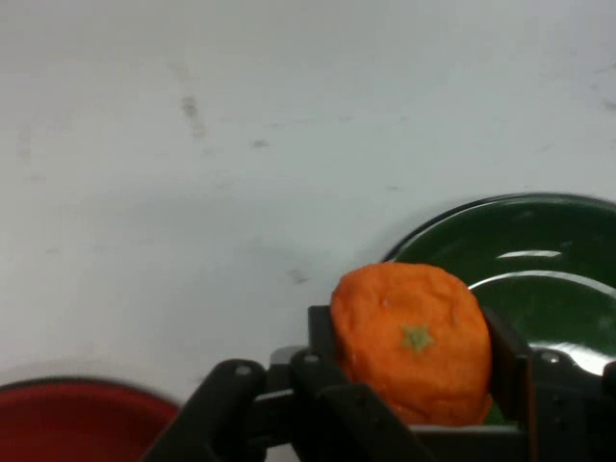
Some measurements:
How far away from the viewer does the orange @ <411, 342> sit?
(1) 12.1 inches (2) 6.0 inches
2

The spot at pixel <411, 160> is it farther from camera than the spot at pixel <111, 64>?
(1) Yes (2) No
2

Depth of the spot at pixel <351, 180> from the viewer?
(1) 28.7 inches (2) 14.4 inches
2

